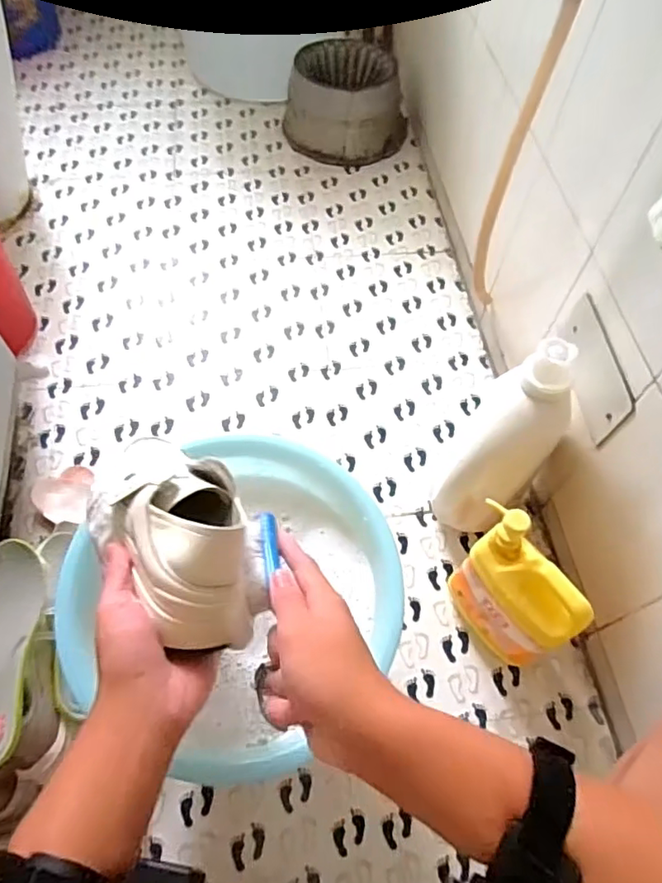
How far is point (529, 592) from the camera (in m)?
0.698
